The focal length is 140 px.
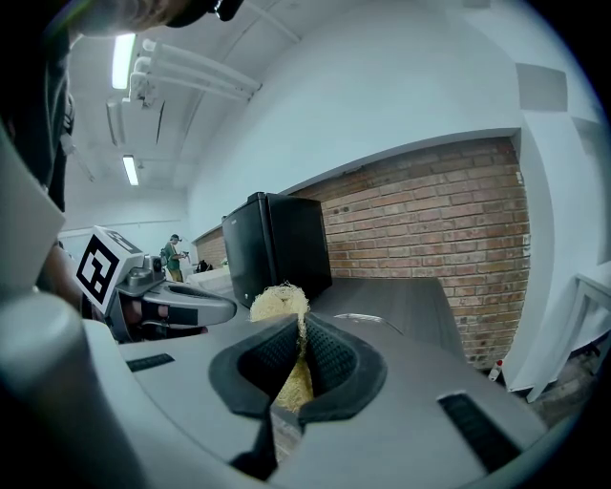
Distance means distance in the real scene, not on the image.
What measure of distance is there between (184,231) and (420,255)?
4603 millimetres

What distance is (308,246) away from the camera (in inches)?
25.57

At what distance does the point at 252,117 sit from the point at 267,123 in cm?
35.9

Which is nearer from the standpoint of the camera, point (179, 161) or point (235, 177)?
point (235, 177)

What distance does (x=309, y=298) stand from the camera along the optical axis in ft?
2.060

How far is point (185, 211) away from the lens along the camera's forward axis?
3.239 meters

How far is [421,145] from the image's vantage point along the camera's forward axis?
504 mm

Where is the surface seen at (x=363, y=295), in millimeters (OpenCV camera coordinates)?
(276, 252, 616)

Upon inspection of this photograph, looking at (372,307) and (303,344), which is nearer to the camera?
(303,344)

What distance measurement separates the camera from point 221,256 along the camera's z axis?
7.350 feet

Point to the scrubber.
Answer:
(282,304)

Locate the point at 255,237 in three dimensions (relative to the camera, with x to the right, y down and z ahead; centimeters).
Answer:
(-17.9, -1.4, 51.6)

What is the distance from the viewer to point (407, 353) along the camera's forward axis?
243 mm

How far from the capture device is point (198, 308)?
12.6 centimetres

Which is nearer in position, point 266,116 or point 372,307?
point 372,307

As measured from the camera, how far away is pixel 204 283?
1.352 meters

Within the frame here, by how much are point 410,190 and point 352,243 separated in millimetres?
453

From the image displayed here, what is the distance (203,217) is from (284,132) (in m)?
2.249
